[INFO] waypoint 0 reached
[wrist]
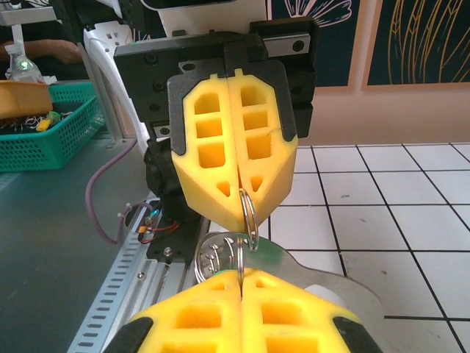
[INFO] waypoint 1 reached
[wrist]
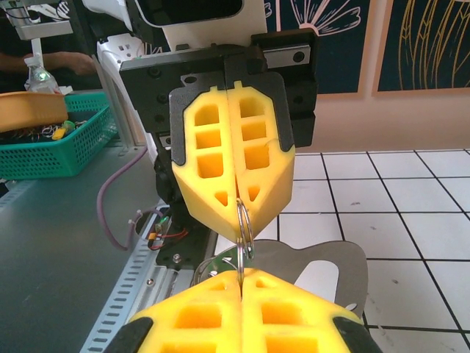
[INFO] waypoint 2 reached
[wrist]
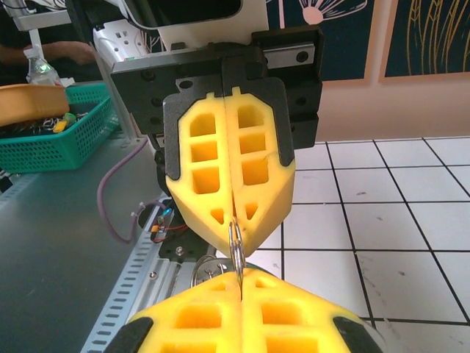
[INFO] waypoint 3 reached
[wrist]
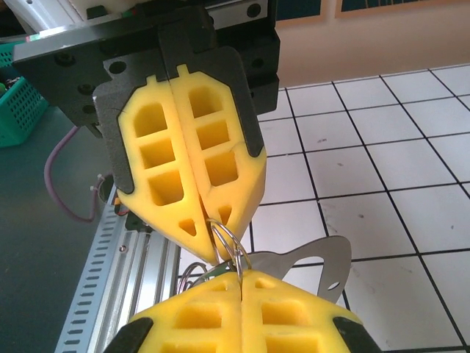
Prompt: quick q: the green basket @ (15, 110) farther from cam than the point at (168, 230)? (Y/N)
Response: Y

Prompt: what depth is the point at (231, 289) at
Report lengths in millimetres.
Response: about 77 mm

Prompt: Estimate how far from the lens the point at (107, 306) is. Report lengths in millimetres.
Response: about 356 mm

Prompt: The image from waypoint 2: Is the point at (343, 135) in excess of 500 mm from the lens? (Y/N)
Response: Y

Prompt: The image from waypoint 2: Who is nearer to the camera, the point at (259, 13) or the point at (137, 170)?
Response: the point at (259, 13)

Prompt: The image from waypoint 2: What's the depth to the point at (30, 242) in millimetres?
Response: about 498 mm

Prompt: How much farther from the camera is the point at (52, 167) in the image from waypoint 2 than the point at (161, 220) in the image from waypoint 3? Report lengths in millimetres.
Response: 569 mm

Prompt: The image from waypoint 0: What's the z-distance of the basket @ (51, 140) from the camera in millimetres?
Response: about 600 mm

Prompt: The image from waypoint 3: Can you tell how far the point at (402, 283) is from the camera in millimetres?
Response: about 328 mm

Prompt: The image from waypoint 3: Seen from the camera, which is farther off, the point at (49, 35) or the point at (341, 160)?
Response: the point at (341, 160)

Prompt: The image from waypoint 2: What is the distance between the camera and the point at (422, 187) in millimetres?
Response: about 494 mm

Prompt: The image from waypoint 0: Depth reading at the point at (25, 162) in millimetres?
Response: about 634 mm

